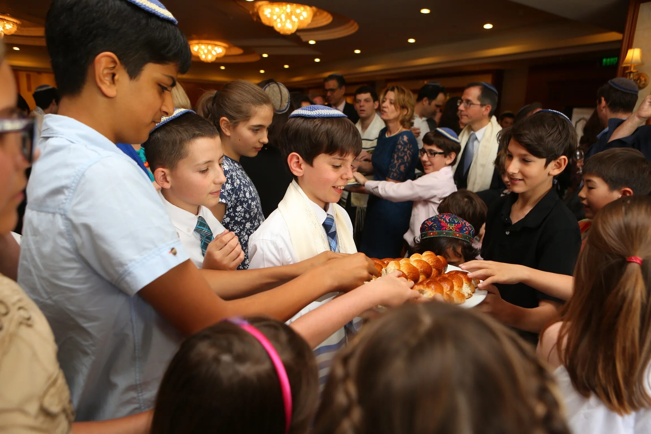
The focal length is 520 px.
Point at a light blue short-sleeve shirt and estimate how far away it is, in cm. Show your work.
Pixel: (99, 268)
Edge pixels: (73, 119), (122, 414)
Span in pixels = √((122 - 73)² + (414 - 119)²) = 299 px
True span ≈ 49.6 cm
Depth = focal length × true span / span in pixels = 520 × 49.6 / 299 = 86.3 cm
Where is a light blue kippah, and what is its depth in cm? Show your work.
Pixel: (317, 112)
Edge pixels: (292, 112), (347, 116)
Span in pixels = √((347 - 292)² + (116 - 112)²) = 55 px
True span ≈ 15.9 cm
Depth = focal length × true span / span in pixels = 520 × 15.9 / 55 = 150.3 cm
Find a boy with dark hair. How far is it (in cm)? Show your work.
Pixel: (311, 204)
Edge pixels: (317, 106), (321, 376)
Span in pixels = √((321 - 317)² + (376 - 106)²) = 270 px
True span ≈ 76.0 cm
Depth = focal length × true span / span in pixels = 520 × 76.0 / 270 = 146.4 cm
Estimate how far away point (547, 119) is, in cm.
160.1
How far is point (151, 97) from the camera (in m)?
0.938
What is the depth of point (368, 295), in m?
1.059
